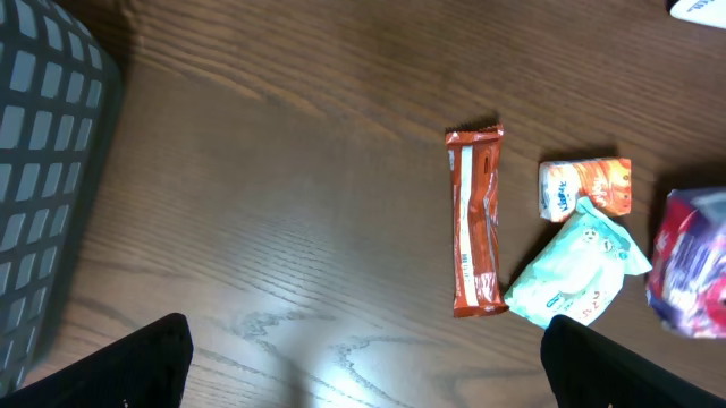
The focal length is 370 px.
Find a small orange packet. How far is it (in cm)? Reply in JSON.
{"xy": [596, 179], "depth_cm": 32.6}
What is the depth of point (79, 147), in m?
0.295
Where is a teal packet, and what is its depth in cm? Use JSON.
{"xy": [568, 285], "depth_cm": 32.7}
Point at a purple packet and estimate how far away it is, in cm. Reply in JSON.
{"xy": [686, 278], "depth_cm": 30.9}
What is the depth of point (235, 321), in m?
0.362
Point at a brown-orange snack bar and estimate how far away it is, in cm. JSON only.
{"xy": [474, 146], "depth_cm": 33.7}
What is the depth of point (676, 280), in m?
0.312
